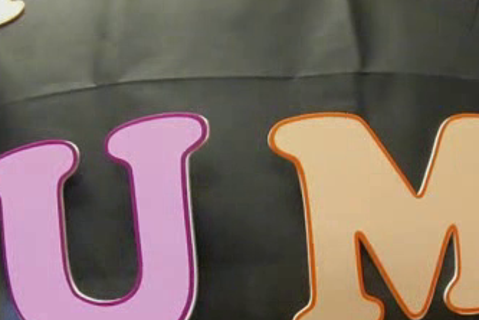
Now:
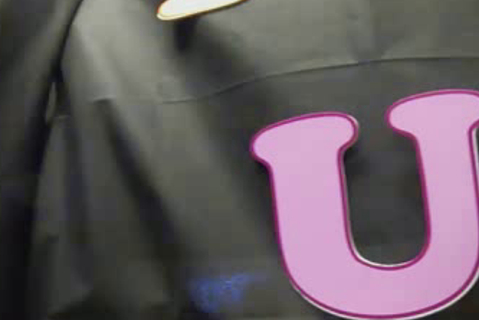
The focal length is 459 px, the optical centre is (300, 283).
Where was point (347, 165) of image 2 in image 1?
[67, 194]
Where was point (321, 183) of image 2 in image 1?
[43, 214]
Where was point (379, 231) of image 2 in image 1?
[95, 264]
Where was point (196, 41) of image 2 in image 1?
out of view
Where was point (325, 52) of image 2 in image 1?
[68, 75]
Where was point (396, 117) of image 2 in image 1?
[113, 144]
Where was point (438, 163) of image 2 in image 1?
[150, 192]
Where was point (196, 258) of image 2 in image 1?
out of view
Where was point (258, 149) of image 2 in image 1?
out of view
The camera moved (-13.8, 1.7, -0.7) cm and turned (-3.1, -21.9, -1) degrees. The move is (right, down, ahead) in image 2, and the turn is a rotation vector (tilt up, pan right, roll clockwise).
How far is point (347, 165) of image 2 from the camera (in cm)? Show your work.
Match in image 1: (67, 194)
Lens distortion: too large to triangulate
Depth ≈ 58.7 cm
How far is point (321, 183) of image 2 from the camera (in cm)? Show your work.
Match in image 1: (43, 214)
Lens distortion: too large to triangulate
Depth ≈ 59.5 cm
